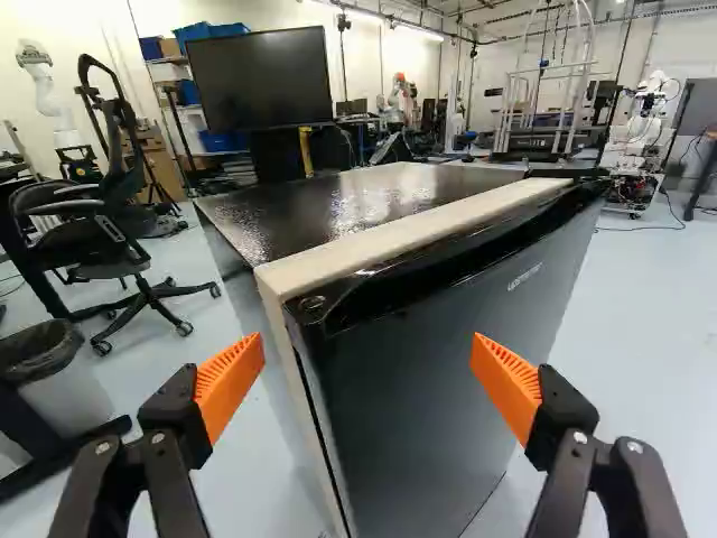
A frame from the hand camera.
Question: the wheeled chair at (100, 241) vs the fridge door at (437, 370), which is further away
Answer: Of the two, the wheeled chair at (100, 241) and the fridge door at (437, 370), the farther is the wheeled chair.

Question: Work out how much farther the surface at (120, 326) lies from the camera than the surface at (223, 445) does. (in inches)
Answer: Behind the surface at (223, 445), at a greater camera distance, sits the surface at (120, 326), by 19.3 inches.

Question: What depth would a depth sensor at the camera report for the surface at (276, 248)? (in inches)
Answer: In this image, the depth of the surface at (276, 248) is roughly 8.4 inches.

